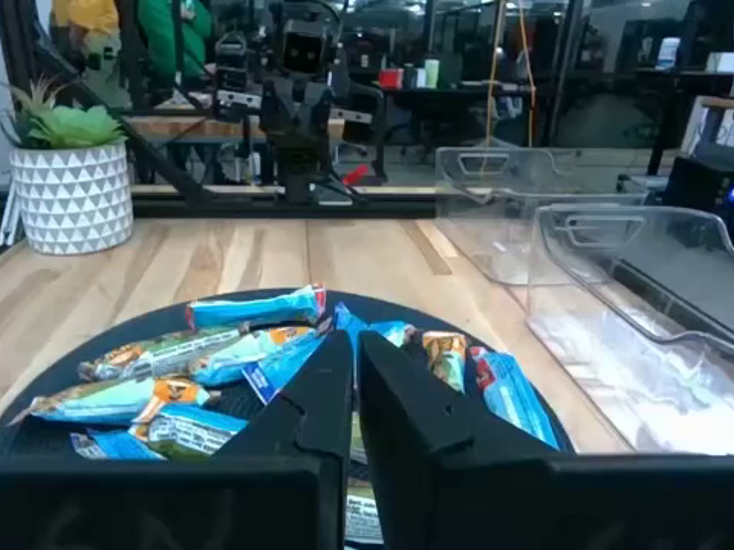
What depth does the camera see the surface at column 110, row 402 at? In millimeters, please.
306
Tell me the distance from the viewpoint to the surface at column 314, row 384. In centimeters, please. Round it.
8
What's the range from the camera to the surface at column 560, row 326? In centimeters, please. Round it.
49
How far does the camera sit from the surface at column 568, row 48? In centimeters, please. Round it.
494
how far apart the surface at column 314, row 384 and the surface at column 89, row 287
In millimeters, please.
502
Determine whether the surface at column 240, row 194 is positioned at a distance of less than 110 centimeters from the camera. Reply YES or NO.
YES
